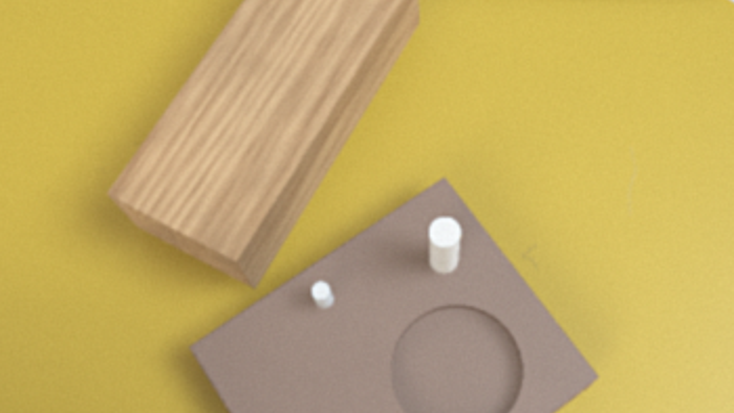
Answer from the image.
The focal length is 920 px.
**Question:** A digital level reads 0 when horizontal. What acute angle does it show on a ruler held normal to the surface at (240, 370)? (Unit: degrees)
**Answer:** 90

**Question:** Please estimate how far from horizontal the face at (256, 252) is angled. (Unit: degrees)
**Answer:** 90

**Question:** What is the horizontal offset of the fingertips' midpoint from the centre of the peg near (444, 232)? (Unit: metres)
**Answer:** 0.07

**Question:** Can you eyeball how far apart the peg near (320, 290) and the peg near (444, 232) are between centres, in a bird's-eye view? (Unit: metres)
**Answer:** 0.04

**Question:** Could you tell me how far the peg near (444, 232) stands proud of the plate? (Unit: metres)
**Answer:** 0.03

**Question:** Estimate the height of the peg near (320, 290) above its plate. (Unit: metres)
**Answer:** 0.01

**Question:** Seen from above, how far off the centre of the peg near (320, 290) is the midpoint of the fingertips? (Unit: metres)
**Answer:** 0.07

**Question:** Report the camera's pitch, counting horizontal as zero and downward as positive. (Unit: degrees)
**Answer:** 70

